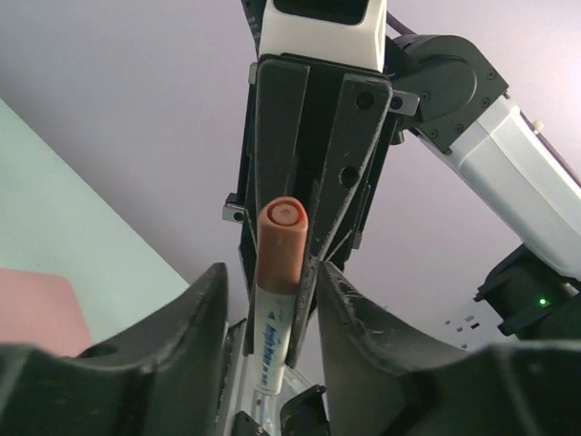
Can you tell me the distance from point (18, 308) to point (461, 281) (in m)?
0.66

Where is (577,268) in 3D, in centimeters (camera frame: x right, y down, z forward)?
(23.3, 4.1, 33.8)

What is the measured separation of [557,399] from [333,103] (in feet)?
0.54

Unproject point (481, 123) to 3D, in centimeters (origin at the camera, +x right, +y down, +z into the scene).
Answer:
(12.8, -6.3, 27.8)

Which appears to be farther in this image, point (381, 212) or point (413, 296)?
point (413, 296)

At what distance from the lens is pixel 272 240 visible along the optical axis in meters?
0.10

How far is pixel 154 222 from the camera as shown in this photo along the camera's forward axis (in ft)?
2.26

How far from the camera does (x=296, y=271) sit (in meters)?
0.11

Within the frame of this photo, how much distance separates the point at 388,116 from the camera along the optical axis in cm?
19.9

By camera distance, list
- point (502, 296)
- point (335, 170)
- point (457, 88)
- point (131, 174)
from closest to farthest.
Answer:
point (335, 170) < point (457, 88) < point (502, 296) < point (131, 174)

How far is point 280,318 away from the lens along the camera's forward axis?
5.18 inches

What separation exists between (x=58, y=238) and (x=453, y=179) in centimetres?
58.0

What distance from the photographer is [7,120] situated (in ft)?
1.80

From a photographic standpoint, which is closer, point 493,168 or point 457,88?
point 457,88

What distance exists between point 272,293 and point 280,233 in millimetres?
27

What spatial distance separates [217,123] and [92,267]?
0.932ft

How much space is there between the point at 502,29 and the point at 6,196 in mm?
684

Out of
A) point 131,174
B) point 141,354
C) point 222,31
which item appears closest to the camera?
point 141,354

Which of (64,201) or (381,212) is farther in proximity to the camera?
(381,212)

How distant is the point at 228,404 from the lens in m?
0.55

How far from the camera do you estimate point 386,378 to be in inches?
2.10

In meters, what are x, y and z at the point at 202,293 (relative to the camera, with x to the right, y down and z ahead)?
(-0.023, 0.020, 0.108)

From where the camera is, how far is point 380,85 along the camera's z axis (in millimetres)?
171
